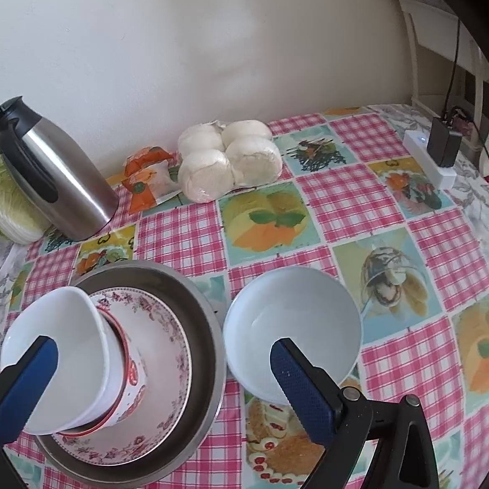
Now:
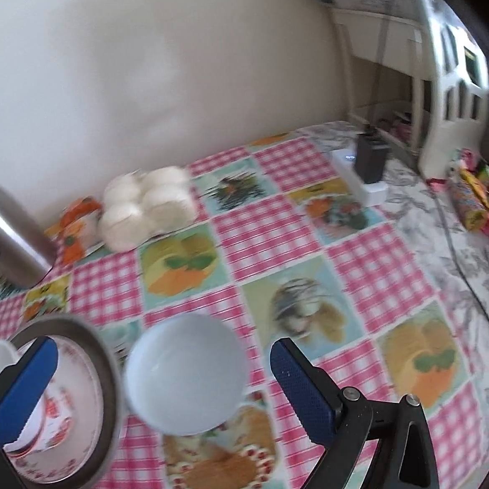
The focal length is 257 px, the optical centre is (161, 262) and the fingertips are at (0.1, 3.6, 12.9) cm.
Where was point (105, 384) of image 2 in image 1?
[193, 345]
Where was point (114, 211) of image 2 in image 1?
[196, 158]
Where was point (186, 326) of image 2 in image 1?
[291, 280]
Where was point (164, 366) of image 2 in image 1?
[265, 323]
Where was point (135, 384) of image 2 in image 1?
[233, 343]
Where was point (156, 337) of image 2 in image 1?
[259, 290]
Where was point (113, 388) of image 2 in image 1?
[203, 349]
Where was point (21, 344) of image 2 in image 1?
[90, 292]
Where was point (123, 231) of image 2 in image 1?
[206, 179]
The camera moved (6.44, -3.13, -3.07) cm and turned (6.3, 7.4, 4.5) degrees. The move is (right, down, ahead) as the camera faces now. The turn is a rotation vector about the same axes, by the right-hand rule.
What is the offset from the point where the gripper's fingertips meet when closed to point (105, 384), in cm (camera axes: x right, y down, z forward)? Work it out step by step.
Same point in image 1: (193, 345)
Lens distortion: too large to triangulate
Depth ~ 22.8 cm
Right of the camera ~ -5.5 cm
Down from the camera ~ 12.0 cm
From the fingertips = (right, down, depth) - fingertips = (-5.5, 12.0, 22.8) - (0.1, 3.6, 12.9) = (-5.6, 8.4, 9.9) cm
Would closing now pinch that exact spot? no
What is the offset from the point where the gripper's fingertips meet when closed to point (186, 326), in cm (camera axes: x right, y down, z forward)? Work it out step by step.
Same point in image 1: (291, 280)
Lens distortion: too large to triangulate
Depth ~ 24.5 cm
Right of the camera = (x - centre x) * depth / focal length = (186 - 161) * 24.5 / 257 = 2.4 cm
Down from the camera = (y - centre y) * depth / focal length = (326 - 262) * 24.5 / 257 = 6.1 cm
From the fingertips = (right, down, depth) - fingertips = (2.4, 6.1, 24.5) - (0.1, 3.6, 12.9) = (2.3, 2.5, 11.6) cm
Would closing now pinch that exact spot? no
